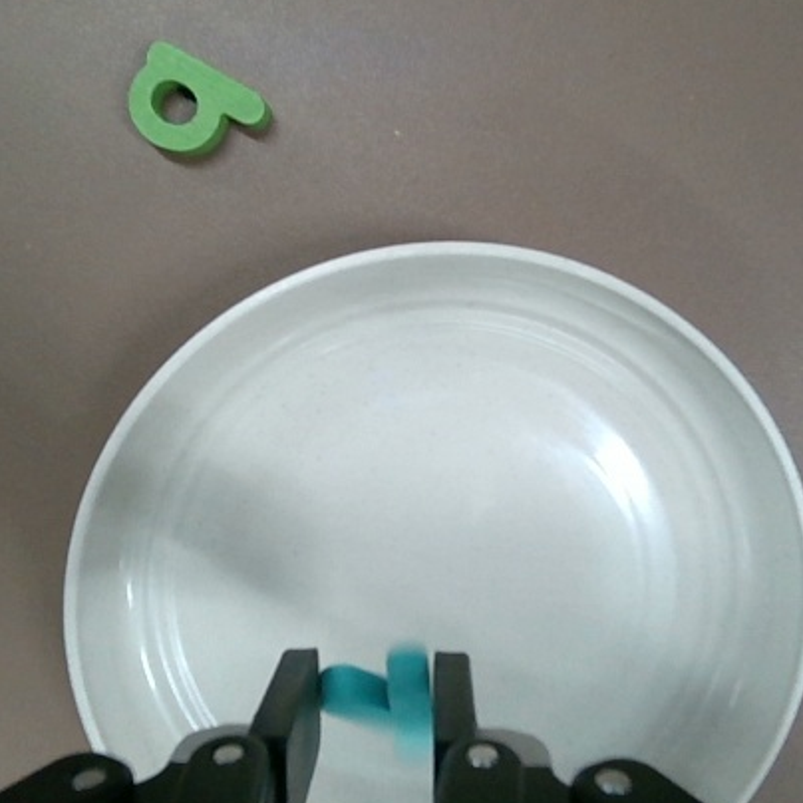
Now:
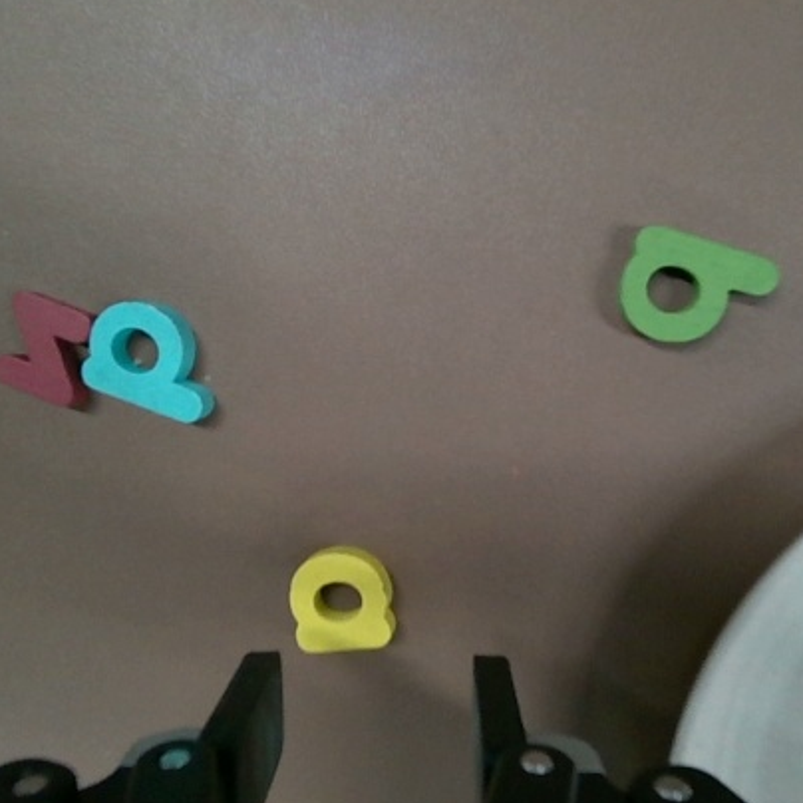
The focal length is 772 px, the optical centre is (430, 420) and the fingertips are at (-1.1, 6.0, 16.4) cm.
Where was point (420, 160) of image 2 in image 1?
out of view
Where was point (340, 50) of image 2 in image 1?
out of view
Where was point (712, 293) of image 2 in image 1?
[207, 113]
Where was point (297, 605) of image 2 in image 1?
out of view
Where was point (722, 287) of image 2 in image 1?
[216, 109]
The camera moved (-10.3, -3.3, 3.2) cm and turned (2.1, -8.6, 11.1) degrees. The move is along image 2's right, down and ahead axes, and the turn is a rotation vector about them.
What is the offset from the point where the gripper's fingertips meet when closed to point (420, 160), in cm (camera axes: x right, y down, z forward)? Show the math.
Same point in image 1: out of view, so can't triangulate
Estimated depth ≈ 18.1 cm
Right of the camera = (x − centre x) × depth ÷ focal length = (420 − 430) × 18.1 ÷ 772 = -0.2 cm
Down from the camera = (y − centre y) × depth ÷ focal length = (160 − 420) × 18.1 ÷ 772 = -6.1 cm
Offset = (right, down, depth) − fingertips = (-0.2, -6.1, 18.1) − (-1.1, 6.0, 16.4) = (0.9, -12.1, 1.7) cm
Between the fingers? no
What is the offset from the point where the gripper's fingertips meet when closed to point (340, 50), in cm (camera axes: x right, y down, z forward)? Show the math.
Same point in image 1: out of view, so can't triangulate
Estimated depth ≈ 17.9 cm
Right of the camera = (x − centre x) × depth ÷ focal length = (340 − 430) × 17.9 ÷ 772 = -2.1 cm
Down from the camera = (y − centre y) × depth ÷ focal length = (50 − 420) × 17.9 ÷ 772 = -8.6 cm
Offset = (right, down, depth) − fingertips = (-2.1, -8.6, 17.9) − (-1.1, 6.0, 16.4) = (-1.0, -14.6, 1.5) cm
Between the fingers? no
